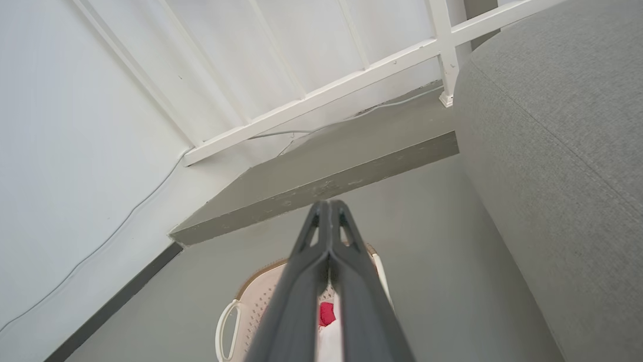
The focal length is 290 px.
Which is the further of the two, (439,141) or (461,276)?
(439,141)

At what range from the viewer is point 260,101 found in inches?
42.22

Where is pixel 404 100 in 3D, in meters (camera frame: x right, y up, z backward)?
(0.277, 0.268, -0.965)

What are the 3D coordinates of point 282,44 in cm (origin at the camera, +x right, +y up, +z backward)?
(-13.0, 46.1, -97.4)

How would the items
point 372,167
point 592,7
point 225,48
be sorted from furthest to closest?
point 225,48, point 372,167, point 592,7

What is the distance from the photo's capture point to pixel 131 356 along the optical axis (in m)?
0.734

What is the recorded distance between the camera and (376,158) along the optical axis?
78.2 centimetres

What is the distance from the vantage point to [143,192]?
0.908m

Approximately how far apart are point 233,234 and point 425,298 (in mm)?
644

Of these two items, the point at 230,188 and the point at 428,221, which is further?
the point at 230,188

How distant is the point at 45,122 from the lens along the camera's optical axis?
72.1 cm

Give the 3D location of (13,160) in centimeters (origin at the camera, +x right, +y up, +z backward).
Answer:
(-79.0, 5.3, -69.8)

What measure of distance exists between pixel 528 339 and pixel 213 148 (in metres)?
0.902

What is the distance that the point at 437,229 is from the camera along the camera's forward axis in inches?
24.08

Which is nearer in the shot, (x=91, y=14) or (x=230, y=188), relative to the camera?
(x=91, y=14)

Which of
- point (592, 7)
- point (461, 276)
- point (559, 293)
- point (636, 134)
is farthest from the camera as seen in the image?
point (461, 276)

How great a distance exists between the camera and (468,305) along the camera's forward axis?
47.0 centimetres

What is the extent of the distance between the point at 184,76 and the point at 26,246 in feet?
2.157

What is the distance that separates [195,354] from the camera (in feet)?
2.140

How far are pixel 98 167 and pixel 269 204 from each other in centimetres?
50.4

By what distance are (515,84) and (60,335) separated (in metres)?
1.306

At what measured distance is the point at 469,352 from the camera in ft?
1.384

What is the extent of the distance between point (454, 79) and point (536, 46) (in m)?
0.470
